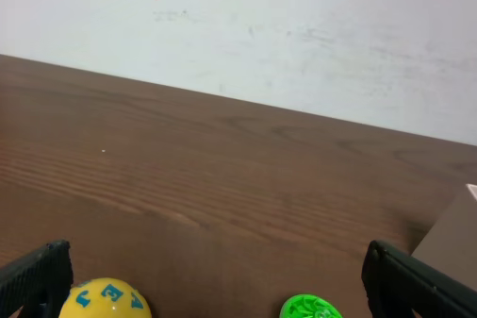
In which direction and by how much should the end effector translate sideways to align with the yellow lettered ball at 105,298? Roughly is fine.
62mm left
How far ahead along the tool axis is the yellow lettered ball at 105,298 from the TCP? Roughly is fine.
About 50mm
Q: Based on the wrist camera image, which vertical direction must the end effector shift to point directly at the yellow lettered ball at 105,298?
Down
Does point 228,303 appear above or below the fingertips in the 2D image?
Below
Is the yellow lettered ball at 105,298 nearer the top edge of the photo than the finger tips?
No
